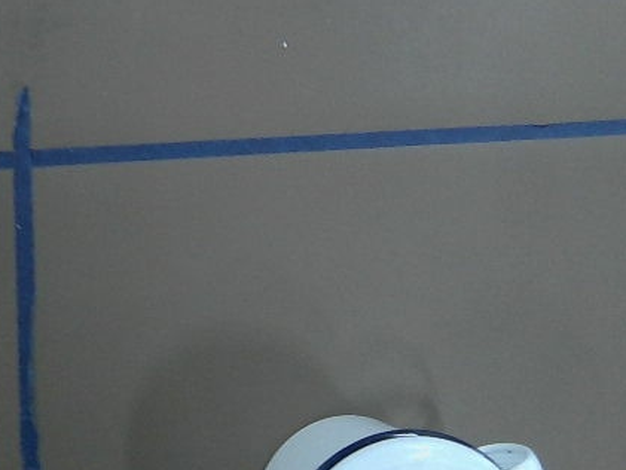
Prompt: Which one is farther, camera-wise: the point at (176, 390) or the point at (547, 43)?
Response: point at (547, 43)

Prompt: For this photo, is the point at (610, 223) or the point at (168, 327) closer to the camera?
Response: point at (168, 327)

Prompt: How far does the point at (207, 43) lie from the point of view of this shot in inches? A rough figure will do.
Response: 15

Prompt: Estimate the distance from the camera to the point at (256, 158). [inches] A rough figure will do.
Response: 15

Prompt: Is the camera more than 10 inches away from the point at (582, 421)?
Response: Yes

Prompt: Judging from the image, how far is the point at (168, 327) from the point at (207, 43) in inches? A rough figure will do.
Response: 6

